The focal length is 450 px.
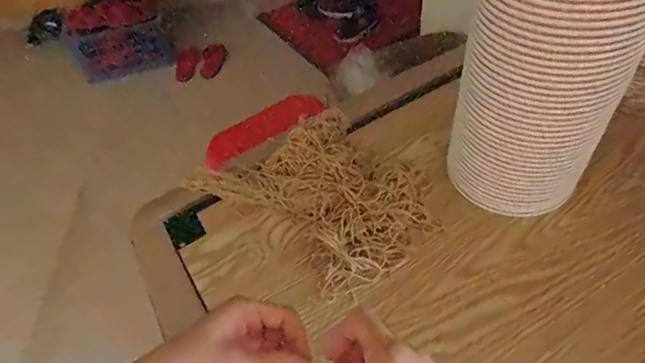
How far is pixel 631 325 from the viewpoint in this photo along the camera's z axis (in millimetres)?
468

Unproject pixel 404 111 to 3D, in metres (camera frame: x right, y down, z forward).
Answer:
(0.129, -0.110, 0.710)

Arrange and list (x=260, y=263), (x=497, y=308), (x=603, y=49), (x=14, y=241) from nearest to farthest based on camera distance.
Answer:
1. (x=603, y=49)
2. (x=497, y=308)
3. (x=260, y=263)
4. (x=14, y=241)

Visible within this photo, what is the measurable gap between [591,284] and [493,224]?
0.121 meters

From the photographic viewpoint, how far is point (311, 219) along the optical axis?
0.572 m

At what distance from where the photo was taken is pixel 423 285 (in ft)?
1.687

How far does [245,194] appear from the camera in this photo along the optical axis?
2.002 ft

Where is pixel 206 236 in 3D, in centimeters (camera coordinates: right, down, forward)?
(-15.1, 7.1, 58.6)

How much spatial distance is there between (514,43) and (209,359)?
0.414m

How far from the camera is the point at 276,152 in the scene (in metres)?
0.632

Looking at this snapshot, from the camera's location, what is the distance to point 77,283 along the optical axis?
737mm

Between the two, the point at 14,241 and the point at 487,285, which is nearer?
the point at 487,285

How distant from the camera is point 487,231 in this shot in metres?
0.555

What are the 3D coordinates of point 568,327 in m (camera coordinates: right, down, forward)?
(0.257, 0.152, 0.473)

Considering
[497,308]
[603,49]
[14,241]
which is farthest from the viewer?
[14,241]

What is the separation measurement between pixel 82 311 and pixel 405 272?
21.31 inches

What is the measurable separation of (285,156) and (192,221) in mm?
153

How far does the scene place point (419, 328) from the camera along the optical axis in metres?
0.484

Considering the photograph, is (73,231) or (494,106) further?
(73,231)

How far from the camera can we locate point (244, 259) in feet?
1.836

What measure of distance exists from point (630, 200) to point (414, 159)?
0.271m

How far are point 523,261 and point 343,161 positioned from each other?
0.823ft

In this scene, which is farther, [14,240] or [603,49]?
[14,240]
